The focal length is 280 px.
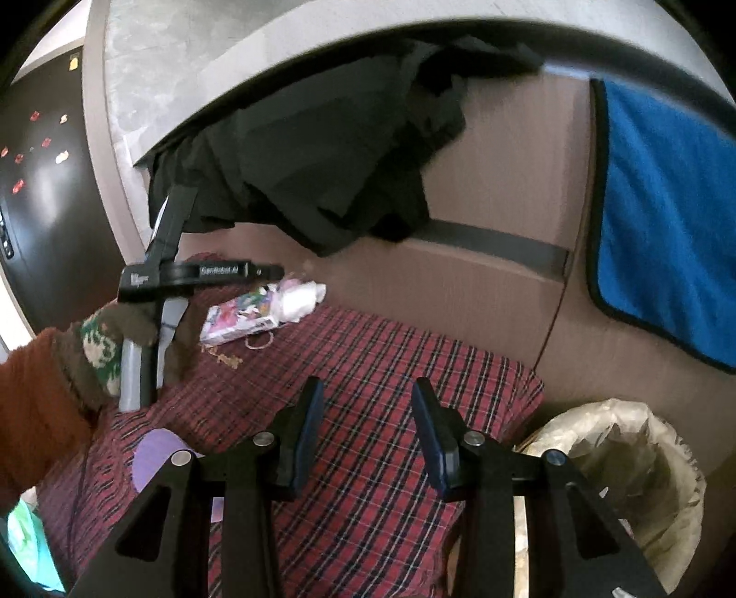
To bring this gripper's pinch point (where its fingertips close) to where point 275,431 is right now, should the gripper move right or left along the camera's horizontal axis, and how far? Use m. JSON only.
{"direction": "left", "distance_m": 0.031}

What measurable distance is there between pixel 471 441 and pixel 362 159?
17.6 cm

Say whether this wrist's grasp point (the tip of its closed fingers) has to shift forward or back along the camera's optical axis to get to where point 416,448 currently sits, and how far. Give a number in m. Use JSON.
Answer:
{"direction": "forward", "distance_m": 0.065}

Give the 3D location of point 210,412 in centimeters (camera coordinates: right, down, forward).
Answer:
(-15.1, 9.8, 23.2)

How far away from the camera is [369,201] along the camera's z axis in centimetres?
19.5

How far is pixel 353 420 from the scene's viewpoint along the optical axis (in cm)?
22.1

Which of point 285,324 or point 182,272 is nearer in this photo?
point 182,272

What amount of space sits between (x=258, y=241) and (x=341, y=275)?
15.3cm

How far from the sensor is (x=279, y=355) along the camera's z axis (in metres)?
0.290

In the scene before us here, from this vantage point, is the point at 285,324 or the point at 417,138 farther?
the point at 285,324

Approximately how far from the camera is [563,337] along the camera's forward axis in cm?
20.1

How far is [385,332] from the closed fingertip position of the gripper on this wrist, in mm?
171

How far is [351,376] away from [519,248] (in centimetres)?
18.4

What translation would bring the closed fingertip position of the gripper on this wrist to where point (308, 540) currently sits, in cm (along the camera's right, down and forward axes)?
(-4.0, 11.8, 1.3)

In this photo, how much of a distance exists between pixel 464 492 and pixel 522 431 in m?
0.208

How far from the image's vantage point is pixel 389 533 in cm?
14.4

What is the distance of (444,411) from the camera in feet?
0.308

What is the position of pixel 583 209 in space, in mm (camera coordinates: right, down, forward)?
(148, -70, 142)

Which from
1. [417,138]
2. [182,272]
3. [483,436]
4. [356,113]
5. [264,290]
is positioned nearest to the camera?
[483,436]

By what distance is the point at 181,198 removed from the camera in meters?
0.193

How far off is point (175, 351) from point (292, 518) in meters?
0.179

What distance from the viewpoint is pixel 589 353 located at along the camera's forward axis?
19.1cm

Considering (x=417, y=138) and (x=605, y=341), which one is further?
(x=605, y=341)

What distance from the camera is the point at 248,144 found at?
228mm

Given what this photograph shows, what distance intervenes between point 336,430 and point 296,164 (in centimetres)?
22.1

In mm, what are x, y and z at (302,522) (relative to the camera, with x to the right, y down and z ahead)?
(-45, 147, 153)

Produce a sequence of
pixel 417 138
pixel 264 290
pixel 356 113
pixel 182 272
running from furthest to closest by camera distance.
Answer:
pixel 264 290
pixel 182 272
pixel 356 113
pixel 417 138
